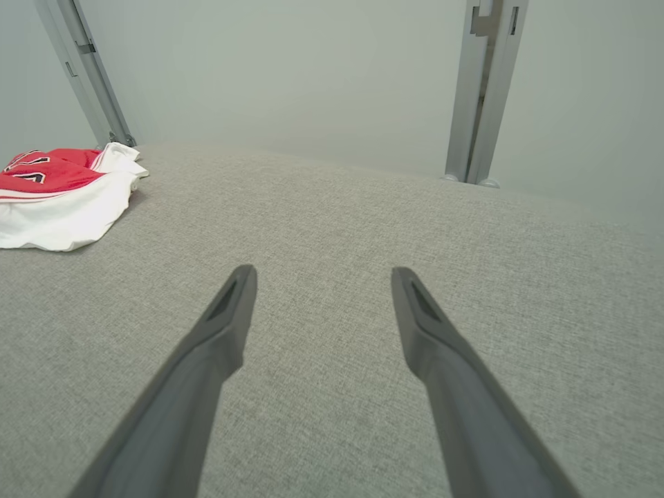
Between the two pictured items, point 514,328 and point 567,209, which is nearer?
point 514,328

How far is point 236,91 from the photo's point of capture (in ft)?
2.517

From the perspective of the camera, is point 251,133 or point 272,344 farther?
point 251,133

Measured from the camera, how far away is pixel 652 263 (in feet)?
0.780

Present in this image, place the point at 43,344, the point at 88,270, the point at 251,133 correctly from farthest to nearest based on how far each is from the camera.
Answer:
the point at 251,133 > the point at 88,270 > the point at 43,344

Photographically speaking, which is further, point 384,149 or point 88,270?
point 384,149

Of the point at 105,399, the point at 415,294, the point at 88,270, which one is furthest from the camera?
the point at 88,270

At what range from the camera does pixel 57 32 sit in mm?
779

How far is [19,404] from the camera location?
0.602 ft

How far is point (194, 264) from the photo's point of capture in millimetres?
261

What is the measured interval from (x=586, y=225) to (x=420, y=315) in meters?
0.272

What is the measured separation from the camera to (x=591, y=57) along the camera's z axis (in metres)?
0.467

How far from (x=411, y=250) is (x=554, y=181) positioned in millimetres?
460

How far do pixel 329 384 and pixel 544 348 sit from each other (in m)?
0.116

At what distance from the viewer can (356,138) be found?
2.285ft

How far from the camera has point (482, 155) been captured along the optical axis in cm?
61.1

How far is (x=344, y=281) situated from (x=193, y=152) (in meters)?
0.363

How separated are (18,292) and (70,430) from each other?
0.159 meters

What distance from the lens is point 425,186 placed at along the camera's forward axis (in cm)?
36.0

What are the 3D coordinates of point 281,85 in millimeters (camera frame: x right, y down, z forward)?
(-105, -344, 706)

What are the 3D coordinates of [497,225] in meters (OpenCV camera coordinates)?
(0.133, -0.019, 0.282)

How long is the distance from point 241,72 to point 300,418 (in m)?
0.760

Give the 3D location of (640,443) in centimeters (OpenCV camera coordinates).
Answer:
(13.3, 8.4, 14.7)
